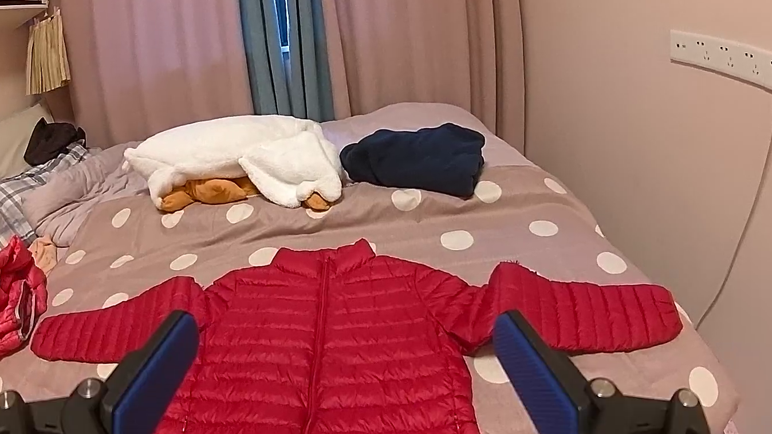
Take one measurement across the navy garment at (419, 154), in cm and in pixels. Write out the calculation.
True size ≈ 32.0 cm
Edges: (349, 144), (483, 164)
Size in the image = √((483 − 349)² + (164 − 144)²) = 135 px
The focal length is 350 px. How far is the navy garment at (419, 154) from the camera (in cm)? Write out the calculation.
Depth = focal length × true size ÷ size in the image = 350 × 32.0 ÷ 135 = 83.0 cm
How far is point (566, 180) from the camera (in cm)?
126.3
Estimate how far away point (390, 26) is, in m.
1.330
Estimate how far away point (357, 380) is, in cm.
38.9
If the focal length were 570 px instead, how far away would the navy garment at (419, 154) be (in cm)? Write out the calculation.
Depth = focal length × true size ÷ size in the image = 570 × 32.0 ÷ 135 = 135.1 cm
